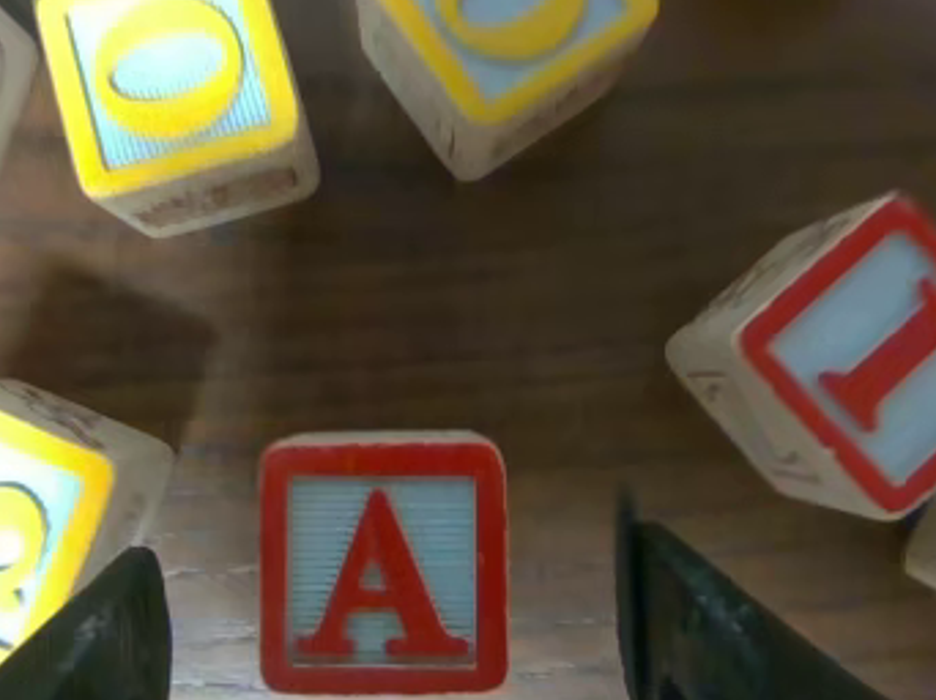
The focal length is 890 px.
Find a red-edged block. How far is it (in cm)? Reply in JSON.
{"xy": [384, 504], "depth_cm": 10.6}
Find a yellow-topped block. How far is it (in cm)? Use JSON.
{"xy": [190, 138], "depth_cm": 11.3}
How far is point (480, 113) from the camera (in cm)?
11.3
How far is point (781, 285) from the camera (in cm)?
11.0
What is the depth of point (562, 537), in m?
0.14
